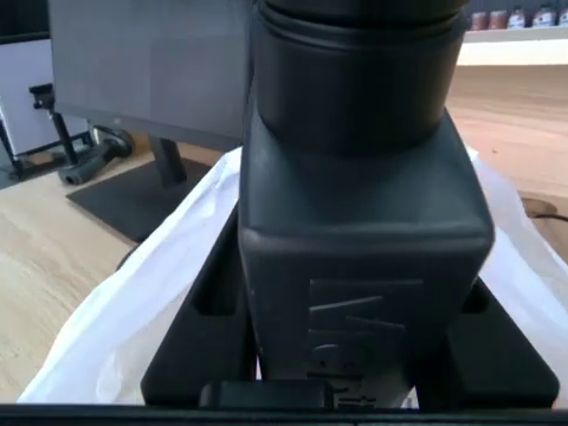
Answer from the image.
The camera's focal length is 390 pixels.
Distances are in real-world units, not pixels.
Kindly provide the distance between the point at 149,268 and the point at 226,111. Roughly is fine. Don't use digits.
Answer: twenty centimetres
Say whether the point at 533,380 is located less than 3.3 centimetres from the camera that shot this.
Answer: nope
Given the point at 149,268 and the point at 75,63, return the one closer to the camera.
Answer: the point at 149,268
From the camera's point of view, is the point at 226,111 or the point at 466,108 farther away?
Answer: the point at 466,108
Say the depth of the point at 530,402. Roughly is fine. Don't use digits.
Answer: six centimetres
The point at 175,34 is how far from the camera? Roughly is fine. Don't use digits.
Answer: forty-one centimetres
